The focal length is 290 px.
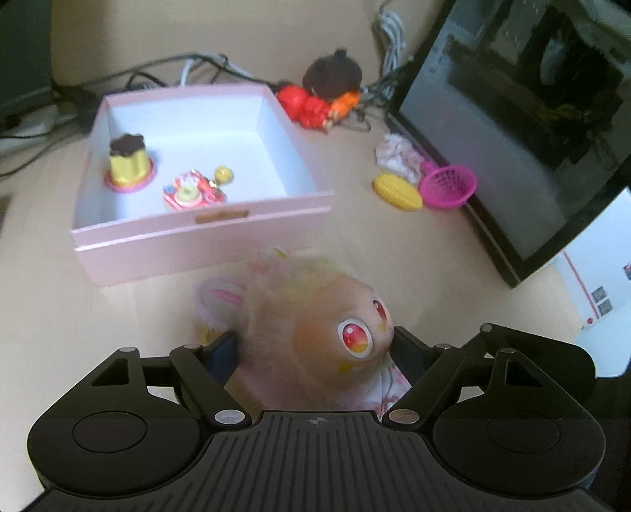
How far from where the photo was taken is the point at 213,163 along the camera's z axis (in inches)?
11.62

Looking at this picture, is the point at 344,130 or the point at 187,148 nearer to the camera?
the point at 187,148

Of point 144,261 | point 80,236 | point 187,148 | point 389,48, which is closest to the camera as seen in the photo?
point 80,236

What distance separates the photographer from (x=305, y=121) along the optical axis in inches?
15.03

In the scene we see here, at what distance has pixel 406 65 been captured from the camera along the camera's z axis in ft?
1.39

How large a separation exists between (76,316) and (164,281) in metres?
0.08

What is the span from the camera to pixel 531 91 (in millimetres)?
252

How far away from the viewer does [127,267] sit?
0.18 metres

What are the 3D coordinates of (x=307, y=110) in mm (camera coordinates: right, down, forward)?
(-14, -206, 366)

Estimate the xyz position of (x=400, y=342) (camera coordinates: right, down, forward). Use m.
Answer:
(0.037, 0.036, 0.122)

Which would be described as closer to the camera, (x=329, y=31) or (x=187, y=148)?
(x=187, y=148)

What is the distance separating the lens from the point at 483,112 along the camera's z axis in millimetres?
321

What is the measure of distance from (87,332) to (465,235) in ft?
1.42

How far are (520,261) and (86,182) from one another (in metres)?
0.47

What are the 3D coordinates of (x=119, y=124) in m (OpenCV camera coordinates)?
(-0.224, -0.154, 0.252)

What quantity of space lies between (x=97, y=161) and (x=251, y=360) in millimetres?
234

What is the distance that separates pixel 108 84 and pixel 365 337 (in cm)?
45.3

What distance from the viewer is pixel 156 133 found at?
0.28 meters

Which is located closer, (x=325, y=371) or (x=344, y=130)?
(x=325, y=371)

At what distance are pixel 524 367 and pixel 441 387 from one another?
0.03m

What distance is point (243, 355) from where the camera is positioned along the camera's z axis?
0.12 m

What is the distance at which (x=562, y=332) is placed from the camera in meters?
0.33

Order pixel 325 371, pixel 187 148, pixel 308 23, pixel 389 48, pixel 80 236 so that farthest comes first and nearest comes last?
pixel 389 48 > pixel 308 23 > pixel 187 148 > pixel 80 236 > pixel 325 371
